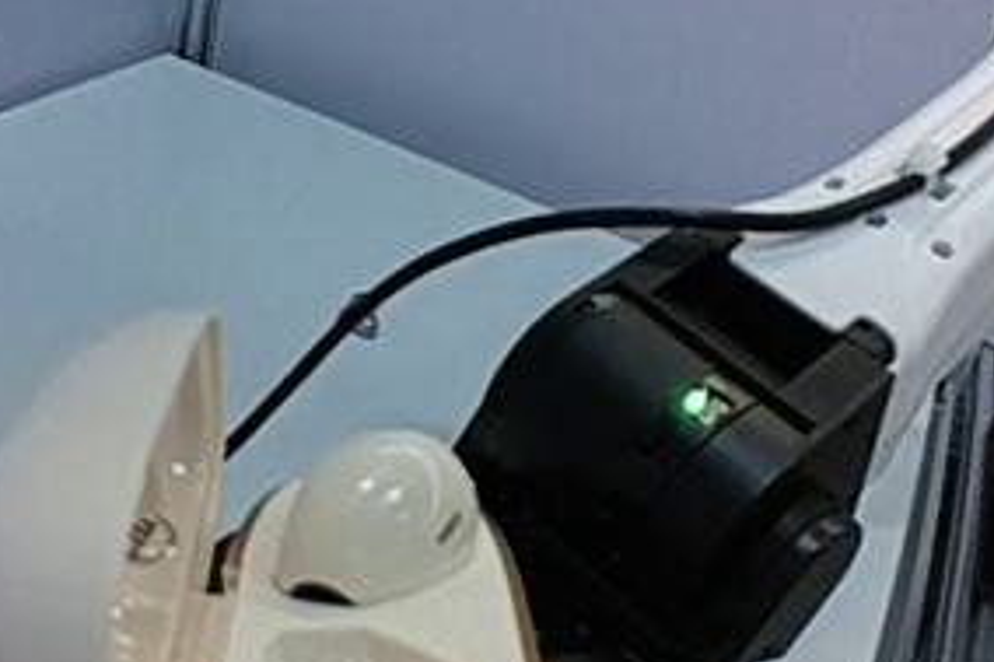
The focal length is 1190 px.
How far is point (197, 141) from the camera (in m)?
0.909
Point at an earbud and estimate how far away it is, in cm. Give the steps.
Pixel: (379, 530)
Endpoints: (288, 518), (477, 518)
Size in pixels = 477 - 288 = 189 px
Physical size ≈ 1.3 cm
Distance = focal length × physical size / size in pixels = 1190 × 1.3 / 189 = 8.2 cm
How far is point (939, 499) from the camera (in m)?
0.647
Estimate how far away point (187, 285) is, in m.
0.721
